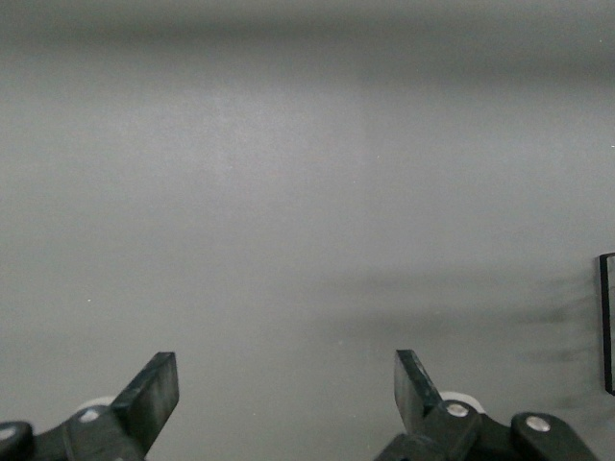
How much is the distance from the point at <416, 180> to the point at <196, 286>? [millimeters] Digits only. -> 372
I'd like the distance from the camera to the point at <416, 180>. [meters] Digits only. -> 0.555
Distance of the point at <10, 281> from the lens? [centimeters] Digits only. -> 57.4
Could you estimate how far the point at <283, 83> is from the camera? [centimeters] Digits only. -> 54.2
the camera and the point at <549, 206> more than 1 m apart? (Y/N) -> N
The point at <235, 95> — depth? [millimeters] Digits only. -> 544
